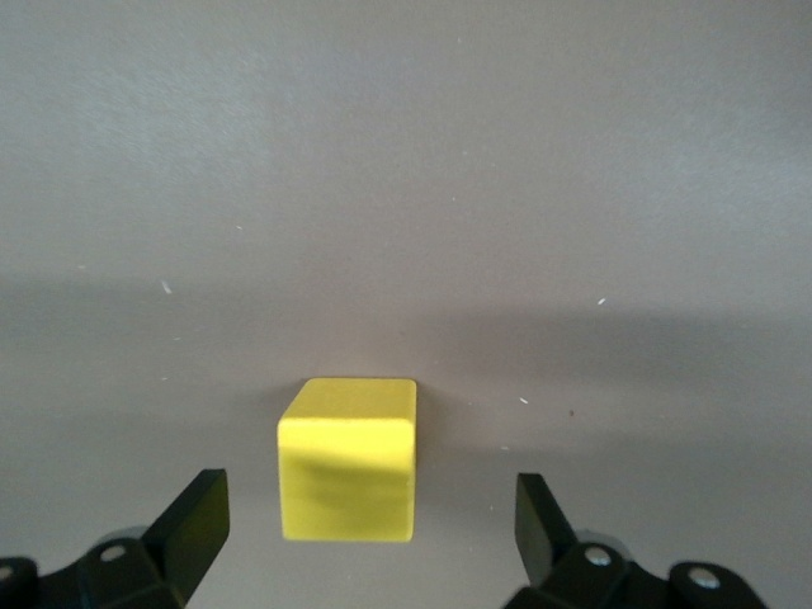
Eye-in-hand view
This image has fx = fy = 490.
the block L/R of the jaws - Left
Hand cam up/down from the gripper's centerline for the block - Up
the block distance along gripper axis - 0.7 inches
